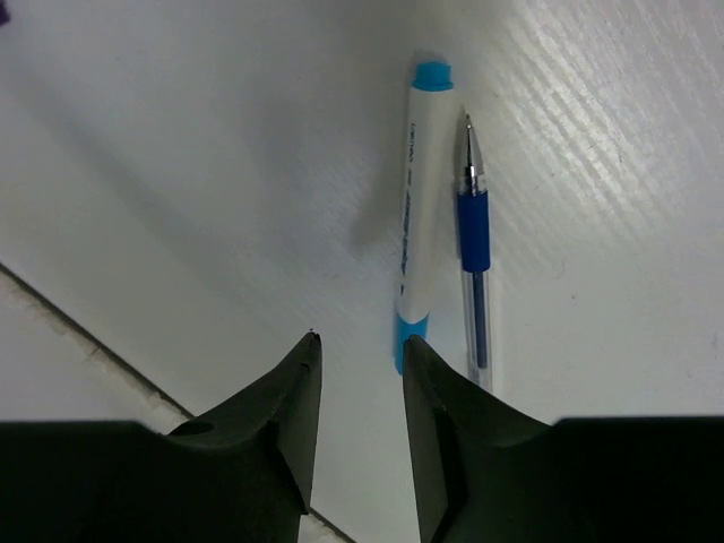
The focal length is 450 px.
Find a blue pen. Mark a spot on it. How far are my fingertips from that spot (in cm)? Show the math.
Where the fingertips would meet: pixel (361, 341), depth: about 14.9 cm
Blue pen: pixel (473, 187), depth: about 15.0 cm
Forward = object depth - fingertip depth = 15.0 - 14.9 = 0.1 cm
Right of the fingertips: about 3.8 cm
Down from the fingertips: about -5.2 cm
Distance = sqrt(forward^2 + right^2 + down^2) = sqrt(0.1^2 + 3.8^2 + (-5.2)^2) = 6.4 cm
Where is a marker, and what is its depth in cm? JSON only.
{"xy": [431, 115], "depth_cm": 13.9}
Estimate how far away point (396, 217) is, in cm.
16.5
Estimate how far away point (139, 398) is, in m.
0.240
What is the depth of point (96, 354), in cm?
22.9
